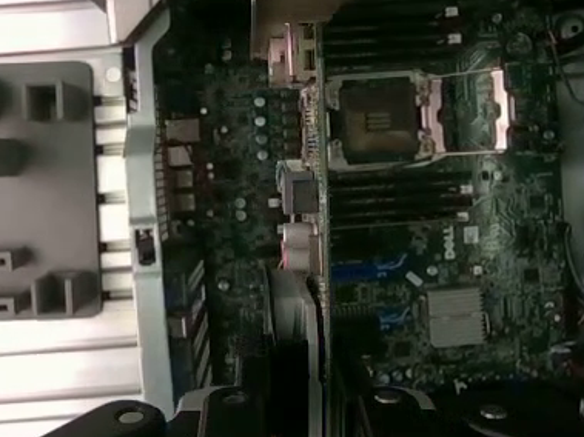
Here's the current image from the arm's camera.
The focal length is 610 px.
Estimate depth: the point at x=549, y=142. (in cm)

About 47.7 centimeters from the camera.

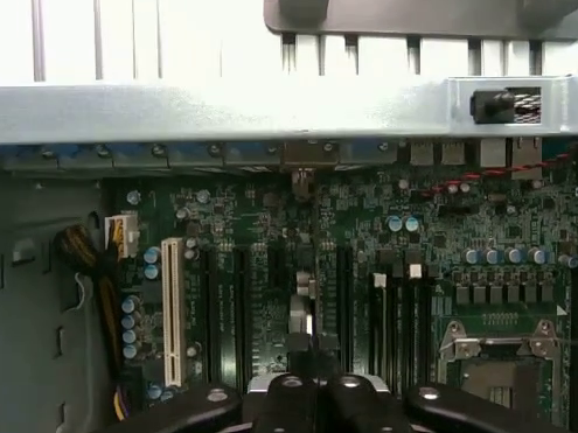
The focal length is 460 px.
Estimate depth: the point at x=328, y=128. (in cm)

About 12.5 centimeters from the camera.

